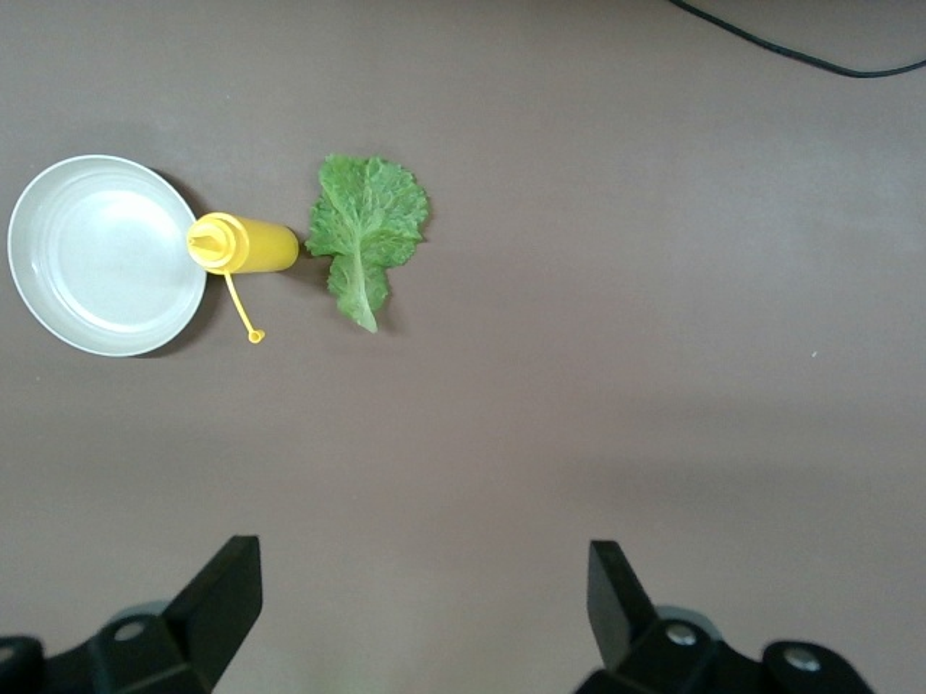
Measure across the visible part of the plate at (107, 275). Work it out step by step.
Real size ≈ 19.8 cm
Edges: (84, 157), (125, 355)
Size in the image = sqrt((125 - 84)^2 + (355 - 157)^2) = 202 px
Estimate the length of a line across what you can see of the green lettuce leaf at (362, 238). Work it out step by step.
Real size ≈ 15.7 cm
Edges: (345, 313), (381, 159)
Size in the image = sqrt((381 - 345)^2 + (313 - 159)^2) = 158 px
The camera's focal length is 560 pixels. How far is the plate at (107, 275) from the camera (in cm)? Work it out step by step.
Distance from the camera = focal length * real size / size in the image = 560 * 19.8 / 202 = 54.9 cm
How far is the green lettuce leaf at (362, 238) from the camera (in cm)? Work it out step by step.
Distance from the camera = focal length * real size / size in the image = 560 * 15.7 / 158 = 55.6 cm
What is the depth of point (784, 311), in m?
0.573
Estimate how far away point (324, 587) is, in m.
0.635
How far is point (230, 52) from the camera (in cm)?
54.3
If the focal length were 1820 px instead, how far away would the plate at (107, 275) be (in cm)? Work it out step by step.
Distance from the camera = focal length * real size / size in the image = 1820 * 19.8 / 202 = 178.4 cm
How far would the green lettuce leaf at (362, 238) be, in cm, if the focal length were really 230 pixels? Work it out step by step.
Distance from the camera = focal length * real size / size in the image = 230 * 15.7 / 158 = 22.9 cm
